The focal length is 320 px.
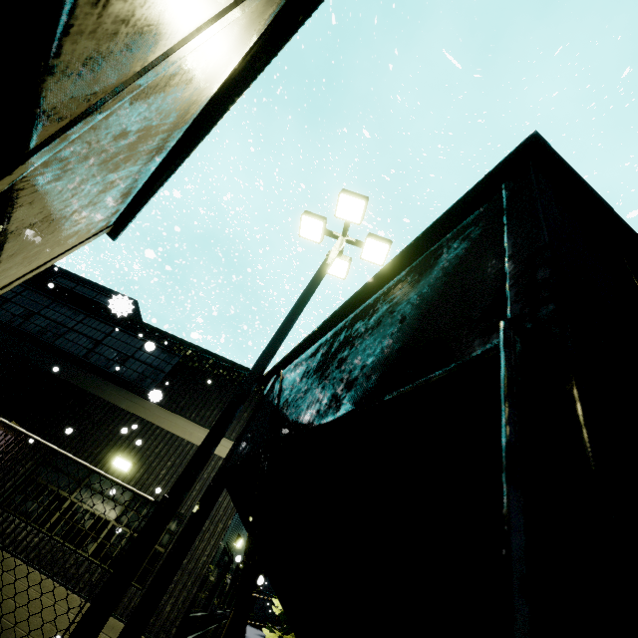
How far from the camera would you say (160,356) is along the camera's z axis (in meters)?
10.6

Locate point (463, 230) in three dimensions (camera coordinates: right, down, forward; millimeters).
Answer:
(722, -442, 1599)

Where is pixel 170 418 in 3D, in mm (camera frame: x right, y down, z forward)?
(-4242, 2842, 9141)

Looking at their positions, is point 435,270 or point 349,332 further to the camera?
point 349,332

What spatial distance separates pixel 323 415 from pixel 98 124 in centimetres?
152

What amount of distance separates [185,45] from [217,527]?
900 centimetres

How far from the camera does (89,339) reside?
1060 centimetres

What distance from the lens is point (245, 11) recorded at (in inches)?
46.0

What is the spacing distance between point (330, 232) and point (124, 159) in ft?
22.8

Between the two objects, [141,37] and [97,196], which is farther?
[97,196]

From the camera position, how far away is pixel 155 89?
1.25 metres

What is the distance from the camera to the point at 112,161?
62.6 inches

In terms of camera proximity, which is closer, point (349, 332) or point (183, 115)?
point (183, 115)

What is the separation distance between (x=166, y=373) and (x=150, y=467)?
2819mm

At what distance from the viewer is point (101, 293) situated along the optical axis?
15.8 meters

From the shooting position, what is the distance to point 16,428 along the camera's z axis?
12.1 feet

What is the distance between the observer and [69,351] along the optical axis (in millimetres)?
10211

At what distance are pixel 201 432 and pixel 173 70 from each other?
9250 millimetres

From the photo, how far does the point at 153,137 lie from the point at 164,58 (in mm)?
695

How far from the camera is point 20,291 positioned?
11.5m

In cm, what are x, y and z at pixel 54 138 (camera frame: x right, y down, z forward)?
(-87, -59, 105)

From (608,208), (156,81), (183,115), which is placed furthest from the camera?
(183,115)

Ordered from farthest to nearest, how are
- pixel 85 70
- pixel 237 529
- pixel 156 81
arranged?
pixel 237 529
pixel 156 81
pixel 85 70
